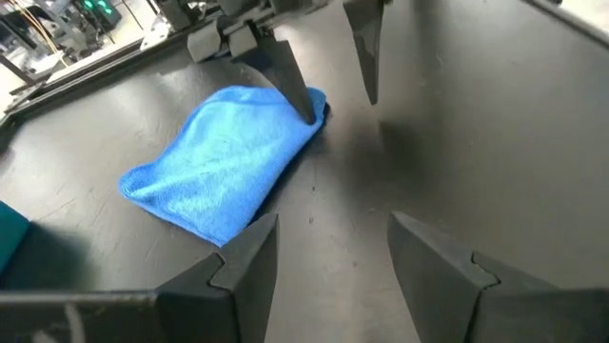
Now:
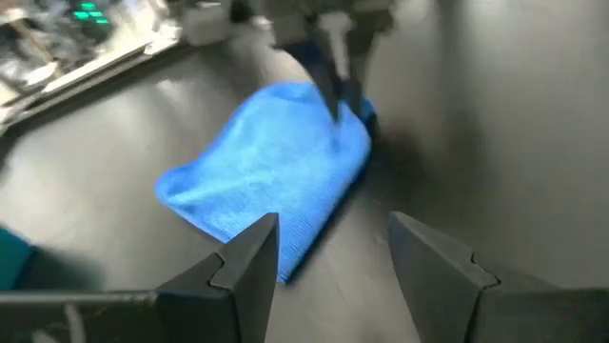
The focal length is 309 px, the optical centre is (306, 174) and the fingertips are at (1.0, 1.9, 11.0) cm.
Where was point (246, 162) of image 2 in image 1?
[199, 157]
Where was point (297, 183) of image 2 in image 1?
[240, 170]
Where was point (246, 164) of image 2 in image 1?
[199, 158]
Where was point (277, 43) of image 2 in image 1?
[234, 56]
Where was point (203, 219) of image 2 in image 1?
[161, 207]
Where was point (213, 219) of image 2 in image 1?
[170, 206]
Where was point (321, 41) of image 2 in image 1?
[275, 52]
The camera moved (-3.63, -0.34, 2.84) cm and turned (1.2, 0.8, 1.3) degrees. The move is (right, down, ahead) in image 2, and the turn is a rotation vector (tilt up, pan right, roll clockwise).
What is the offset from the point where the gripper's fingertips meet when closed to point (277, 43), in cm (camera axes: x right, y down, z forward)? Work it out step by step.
Same point in image 1: (234, 56)
Lens distortion: small
With the camera's turn undone = (234, 56) rotated by (-1.2, -0.8, -1.3) degrees = (227, 65)
Parallax in x = 227 − 277 = -50 px
Pixels from centre = 227 − 306 = -79 px
Depth = (focal length × move right − pixels from centre × move ahead) ÷ parallax = (309 × (-3.63) − (-79) × 2.84) ÷ (-50) = (-1121.67 − (-224.36)) ÷ (-50) = -897.31 ÷ (-50) = 17.9 cm
Right of the camera = (x − centre x) × depth ÷ focal length = (277 − 306) × 17.9 ÷ 309 = -1.7 cm
Down from the camera = (y − centre y) × depth ÷ focal length = (43 − 174) × 17.9 ÷ 309 = -7.6 cm
Offset = (right, down, depth) − fingertips = (-1.7, -7.6, 17.9) − (1.0, 1.9, 11.0) = (-2.7, -9.5, 6.9) cm
Is that point where the fingertips would close? no
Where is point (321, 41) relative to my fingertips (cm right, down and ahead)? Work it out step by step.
Same point in image 1: (275, 52)
Lens distortion: small
With the camera's turn undone = (275, 52) rotated by (-1.2, -0.8, -1.3) degrees = (268, 60)
Parallax in x = 268 − 321 = -53 px
Pixels from centre = 268 − 306 = -38 px
Depth = (focal length × move right − pixels from centre × move ahead) ÷ parallax = (309 × (-3.63) − (-38) × 2.84) ÷ (-53) = (-1121.67 − (-107.92)) ÷ (-53) = -1013.75 ÷ (-53) = 19.1 cm
Right of the camera = (x − centre x) × depth ÷ focal length = (321 − 306) × 19.1 ÷ 309 = 0.9 cm
Down from the camera = (y − centre y) × depth ÷ focal length = (41 − 174) × 19.1 ÷ 309 = -8.2 cm
Offset = (right, down, depth) − fingertips = (0.9, -8.2, 19.1) − (1.0, 1.9, 11.0) = (-0.1, -10.1, 8.1) cm
Is that point where the fingertips would close? no
